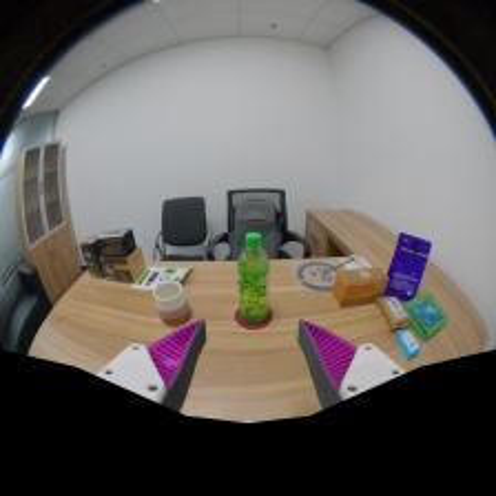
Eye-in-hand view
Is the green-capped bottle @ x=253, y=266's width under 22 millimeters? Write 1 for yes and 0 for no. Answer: 0
